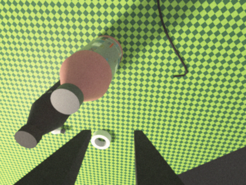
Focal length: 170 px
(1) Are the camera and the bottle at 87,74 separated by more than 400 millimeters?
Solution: nope
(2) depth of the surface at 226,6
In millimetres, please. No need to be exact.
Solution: 267 millimeters
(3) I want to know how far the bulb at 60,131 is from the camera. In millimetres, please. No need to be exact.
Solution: 425 millimeters
